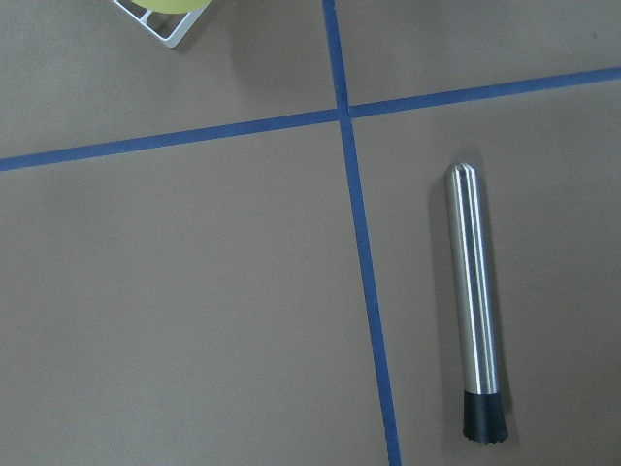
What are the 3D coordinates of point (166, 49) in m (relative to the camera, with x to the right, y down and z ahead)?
(-0.115, -0.148, 0.359)

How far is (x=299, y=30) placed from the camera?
0.357 m

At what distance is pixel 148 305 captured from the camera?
362 mm

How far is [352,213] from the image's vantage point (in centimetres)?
35.8

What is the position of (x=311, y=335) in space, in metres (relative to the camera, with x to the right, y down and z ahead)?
(0.001, 0.079, 0.360)

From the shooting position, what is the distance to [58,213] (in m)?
0.362

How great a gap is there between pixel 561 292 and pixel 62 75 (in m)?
0.433

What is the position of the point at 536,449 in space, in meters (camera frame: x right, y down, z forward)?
(0.179, 0.170, 0.357)

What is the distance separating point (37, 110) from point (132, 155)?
86mm

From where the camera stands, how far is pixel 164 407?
363 millimetres

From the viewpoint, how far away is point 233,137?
14.13 inches

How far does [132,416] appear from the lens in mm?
363

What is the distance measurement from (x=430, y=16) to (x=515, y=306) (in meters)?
0.238

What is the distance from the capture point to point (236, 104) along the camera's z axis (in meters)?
0.359

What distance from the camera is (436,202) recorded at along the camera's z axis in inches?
14.03

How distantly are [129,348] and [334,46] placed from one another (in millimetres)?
291

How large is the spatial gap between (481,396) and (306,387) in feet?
0.438

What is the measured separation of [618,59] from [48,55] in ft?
1.487
